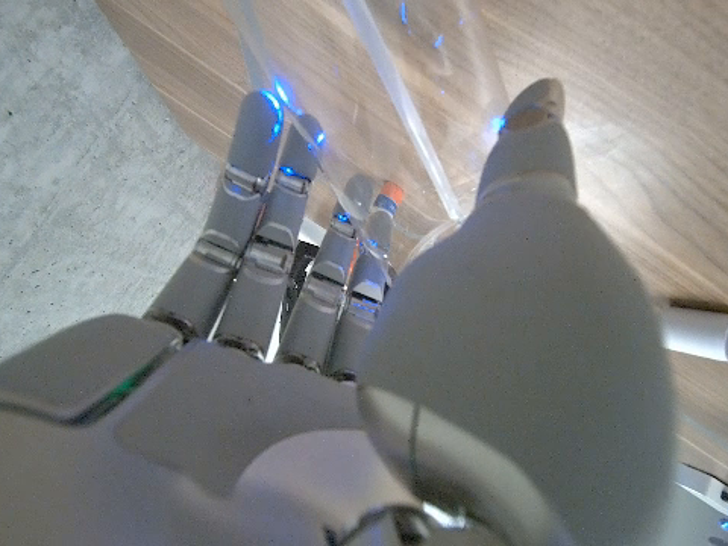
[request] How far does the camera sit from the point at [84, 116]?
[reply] It's roughly 45.5 cm from the lens.
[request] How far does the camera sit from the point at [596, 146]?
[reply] It's roughly 20.0 cm from the lens.
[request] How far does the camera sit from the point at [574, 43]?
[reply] It's roughly 16.0 cm from the lens.
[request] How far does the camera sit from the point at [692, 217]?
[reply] It's roughly 20.7 cm from the lens.
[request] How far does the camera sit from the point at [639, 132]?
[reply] It's roughly 18.0 cm from the lens.
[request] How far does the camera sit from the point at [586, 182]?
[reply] It's roughly 22.8 cm from the lens.
